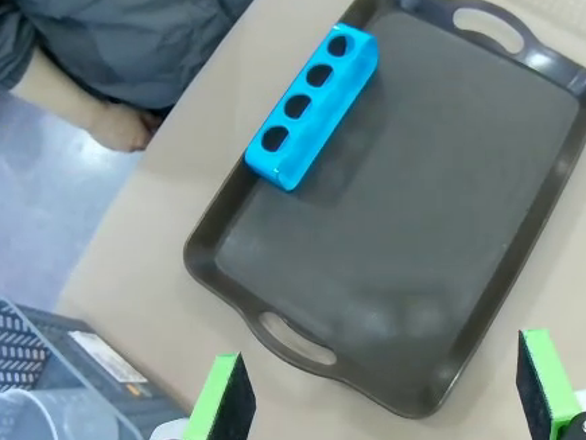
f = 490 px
Measured in 3D, the distance from point (152, 354) to point (554, 373) is 18.0 in.
Between point (554, 373) and point (357, 34), the one more in the foreground is point (554, 373).
A string stretched from point (453, 257) to point (33, 148) would measure 72.6 in.
The actual distance between point (319, 229) and point (171, 289) is close to 6.7 in.
